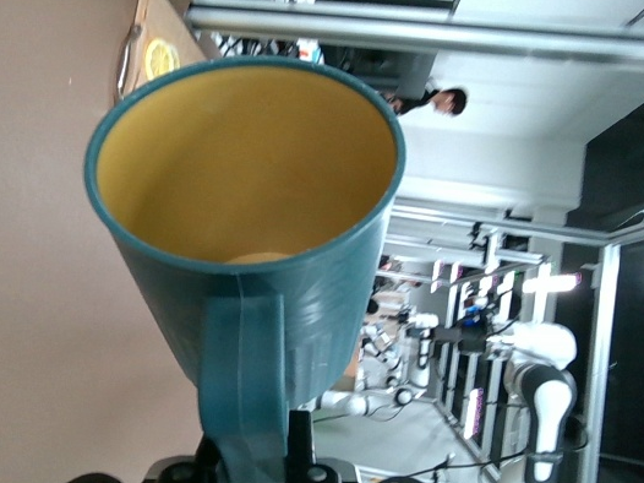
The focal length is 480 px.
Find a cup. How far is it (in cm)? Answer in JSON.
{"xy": [251, 239], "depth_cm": 19.8}
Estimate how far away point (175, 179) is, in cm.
15.8
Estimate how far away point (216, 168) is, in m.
0.168
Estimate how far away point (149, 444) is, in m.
0.799
